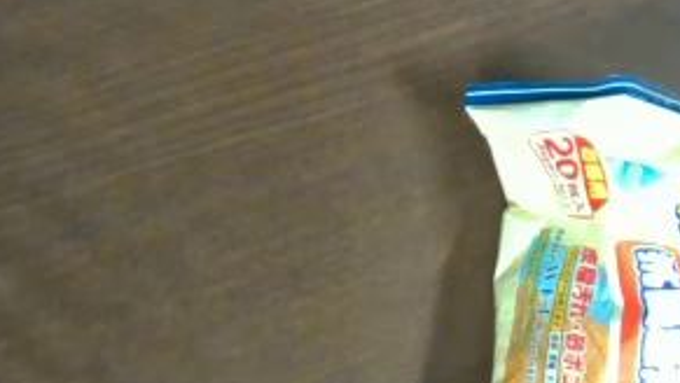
For this image, determine the depth of the point at (473, 3). Give it in inches. Answer in a sentence.
By my estimate, the point at (473, 3) is 14.0 inches from the camera.

What's the depth of the point at (622, 29) in this frame in inches? Answer in a sentence.
The distance between the camera and the point at (622, 29) comes out to 14.0 inches.

What's the camera's distance to the point at (417, 136) in inches? Answer in a sentence.
From the lens, the point at (417, 136) is about 13.8 inches away.

What distance separates the point at (648, 54) from the camera in inches? Answer in a sentence.
The estimated depth of the point at (648, 54) from the camera is 14.0 inches.

Please tell me the depth of the point at (169, 64) as seen from the camera. Give it in inches. Answer in a sentence.
The point at (169, 64) has a depth from the camera of 13.7 inches.

Distance of the point at (417, 136) relative to the point at (543, 279) in inches? Answer in a sentence.
The distance of the point at (543, 279) from the point at (417, 136) is about 3.4 inches.

